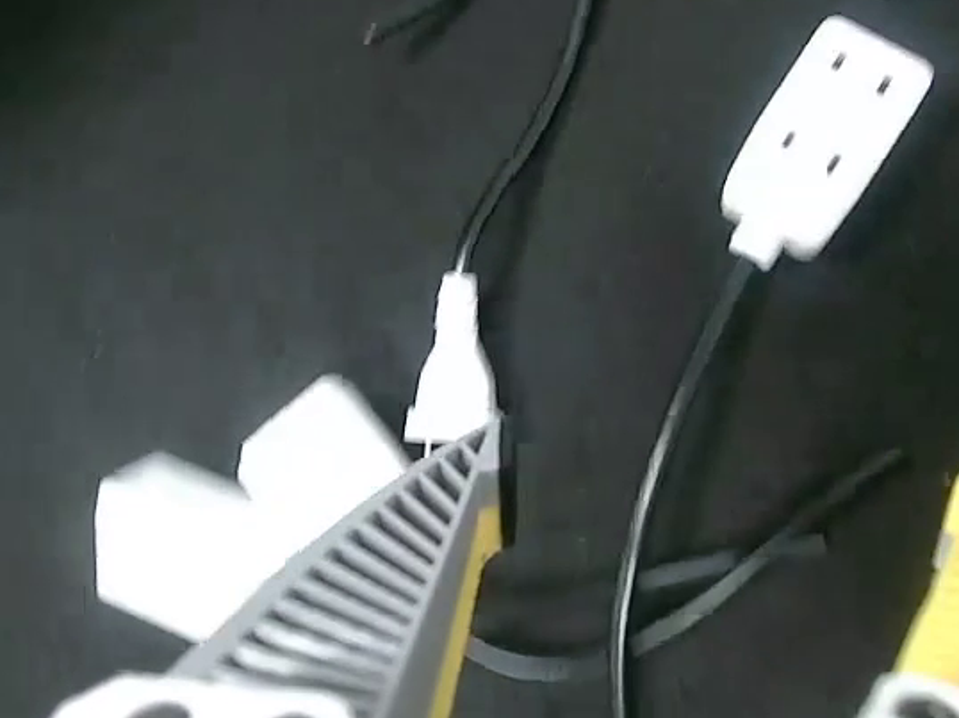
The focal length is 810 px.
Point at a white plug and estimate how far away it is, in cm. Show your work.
Pixel: (833, 120)
Opposite edges: (746, 255), (884, 41)
Apparent span = sqrt((884 - 746)^2 + (255 - 41)^2) = 255 px
Actual span ≈ 5.9 cm
Depth = focal length * actual span / apparent span = 810 * 5.9 / 255 = 18.7 cm
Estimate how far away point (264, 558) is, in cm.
19.5
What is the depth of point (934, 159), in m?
0.200
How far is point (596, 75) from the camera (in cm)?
21.8
